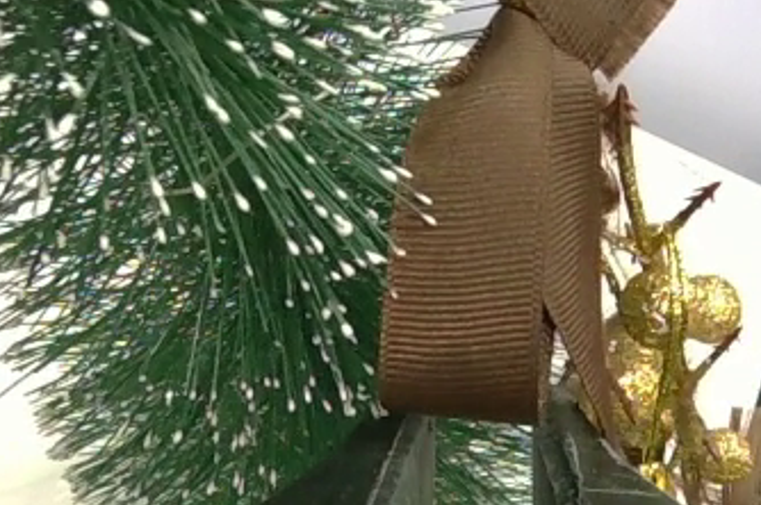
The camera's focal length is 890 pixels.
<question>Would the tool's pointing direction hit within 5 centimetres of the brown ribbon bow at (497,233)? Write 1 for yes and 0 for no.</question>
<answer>1</answer>
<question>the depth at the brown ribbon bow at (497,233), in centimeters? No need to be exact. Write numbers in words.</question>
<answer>Thirteen centimetres.</answer>
